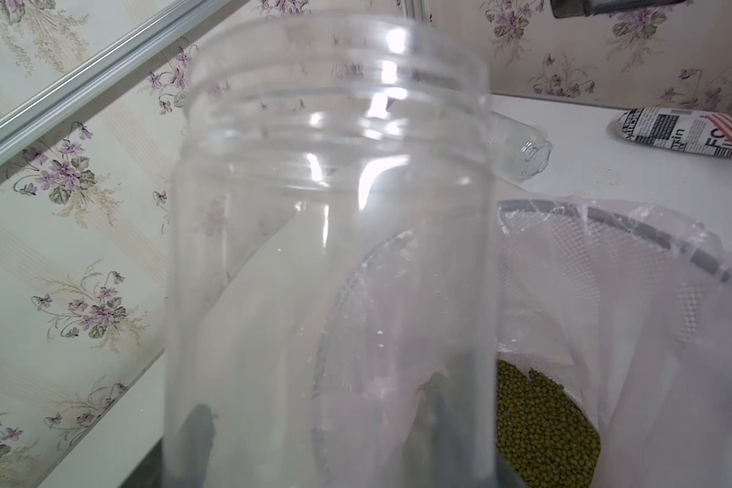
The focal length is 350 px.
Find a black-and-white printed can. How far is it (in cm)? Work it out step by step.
Location: (690, 130)
Edges: (688, 153), (694, 110)
Size in pixels = sqrt((694 - 688)^2 + (153 - 110)^2) = 43 px
Actual size: about 6.1 cm
Distance from the camera = focal length * actual size / size in pixels = 350 * 6.1 / 43 = 49.7 cm
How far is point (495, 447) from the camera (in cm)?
34.8
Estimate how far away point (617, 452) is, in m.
0.238
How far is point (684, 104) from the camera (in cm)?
62.3
